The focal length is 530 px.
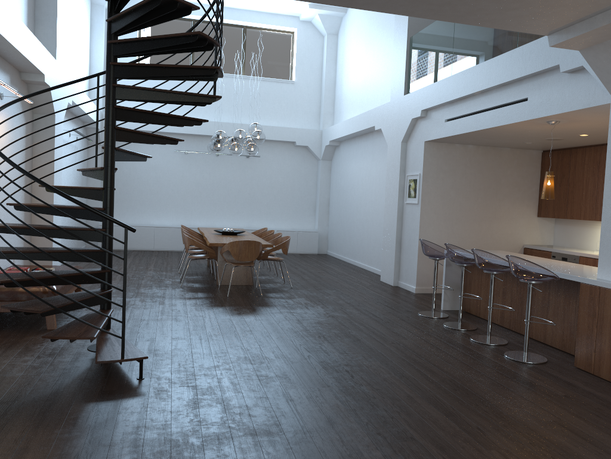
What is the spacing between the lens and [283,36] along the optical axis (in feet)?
47.6

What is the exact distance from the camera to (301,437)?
3270mm

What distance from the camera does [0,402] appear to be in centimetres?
358

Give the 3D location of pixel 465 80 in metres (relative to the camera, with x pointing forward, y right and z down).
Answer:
(7.30, 2.20, -2.05)

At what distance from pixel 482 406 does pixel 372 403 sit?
822 mm

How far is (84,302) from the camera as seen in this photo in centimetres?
451

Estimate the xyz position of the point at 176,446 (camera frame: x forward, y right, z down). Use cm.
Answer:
(307, -75, 126)

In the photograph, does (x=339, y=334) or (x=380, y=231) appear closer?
(x=339, y=334)

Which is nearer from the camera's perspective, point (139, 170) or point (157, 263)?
point (157, 263)

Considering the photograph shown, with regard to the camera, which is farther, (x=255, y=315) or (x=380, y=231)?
(x=380, y=231)

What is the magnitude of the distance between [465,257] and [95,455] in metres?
4.58

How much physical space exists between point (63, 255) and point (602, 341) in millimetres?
4819

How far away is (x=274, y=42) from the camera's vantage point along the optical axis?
14.5 metres

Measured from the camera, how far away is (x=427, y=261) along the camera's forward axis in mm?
8808

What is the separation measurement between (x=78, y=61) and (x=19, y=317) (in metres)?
7.23

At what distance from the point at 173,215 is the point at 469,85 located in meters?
8.84

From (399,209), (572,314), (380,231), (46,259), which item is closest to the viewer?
(46,259)

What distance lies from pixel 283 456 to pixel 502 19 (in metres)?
3.67

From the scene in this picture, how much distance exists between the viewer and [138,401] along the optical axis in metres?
3.71

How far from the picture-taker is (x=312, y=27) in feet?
47.0

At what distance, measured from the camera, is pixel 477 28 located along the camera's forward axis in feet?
23.4

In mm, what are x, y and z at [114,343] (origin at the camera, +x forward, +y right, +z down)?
(4442, -1606, 959)

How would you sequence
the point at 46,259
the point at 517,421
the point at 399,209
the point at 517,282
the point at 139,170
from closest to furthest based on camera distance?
the point at 517,421 < the point at 46,259 < the point at 517,282 < the point at 399,209 < the point at 139,170
